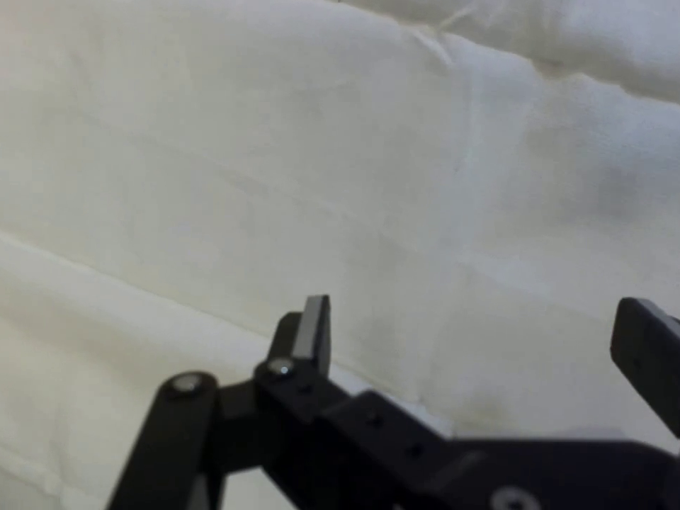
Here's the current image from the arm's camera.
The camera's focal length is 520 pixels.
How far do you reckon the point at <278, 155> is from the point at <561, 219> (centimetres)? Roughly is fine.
The vector from the point at <278, 155> to the point at <561, 219> has a length of 11 centimetres.

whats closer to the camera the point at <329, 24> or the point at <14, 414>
Comparing the point at <329, 24> and the point at <14, 414>, the smaller distance from the camera belongs to the point at <329, 24>.

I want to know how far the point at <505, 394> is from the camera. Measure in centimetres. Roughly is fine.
From where the picture was taken, the point at <505, 394> is about 21 centimetres away.

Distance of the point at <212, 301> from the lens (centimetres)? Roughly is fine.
The depth at the point at <212, 301> is 24 centimetres.

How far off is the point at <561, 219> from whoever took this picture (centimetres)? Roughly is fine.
The point at <561, 219> is at a depth of 19 centimetres.

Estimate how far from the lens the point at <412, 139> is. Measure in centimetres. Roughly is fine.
Along the camera's viewing axis, the point at <412, 139> is 20 centimetres out.

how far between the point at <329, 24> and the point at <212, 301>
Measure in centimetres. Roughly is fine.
The vector from the point at <329, 24> to the point at <212, 301> has a length of 13 centimetres.

